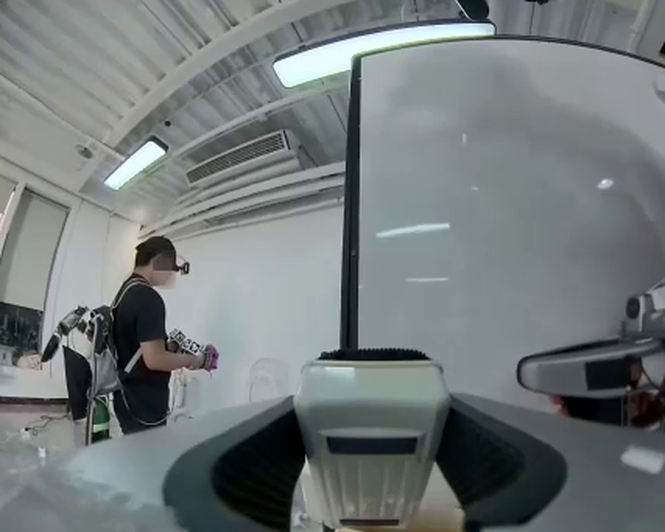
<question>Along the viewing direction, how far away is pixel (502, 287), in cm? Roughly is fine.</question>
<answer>Approximately 20 cm</answer>
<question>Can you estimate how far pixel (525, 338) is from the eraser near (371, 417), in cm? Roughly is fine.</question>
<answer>Approximately 22 cm</answer>
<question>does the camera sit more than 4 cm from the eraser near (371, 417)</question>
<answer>Yep</answer>
